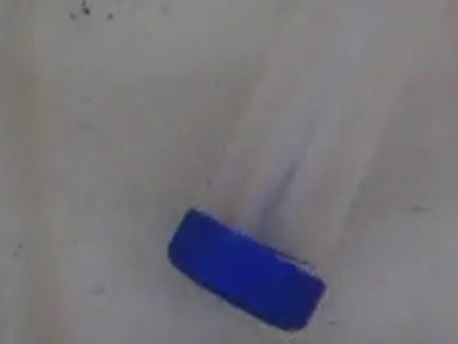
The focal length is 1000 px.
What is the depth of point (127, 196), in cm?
23.9
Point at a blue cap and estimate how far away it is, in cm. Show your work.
Position in the image: (251, 275)
Edge pixels: (173, 235), (314, 309)
Span in the image = √((314 - 173)² + (309 - 235)²) = 159 px
Real span ≈ 3.3 cm
Distance from the camera = focal length × real span / span in the image = 1000 × 3.3 / 159 = 20.8 cm
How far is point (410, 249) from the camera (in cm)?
23.5
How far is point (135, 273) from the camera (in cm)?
24.0
